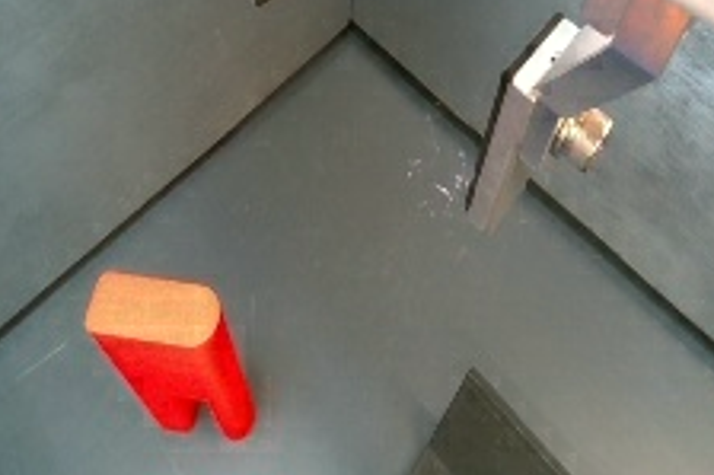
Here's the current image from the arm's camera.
- length the red block at (170, 339) please
- It's about 98 mm long.
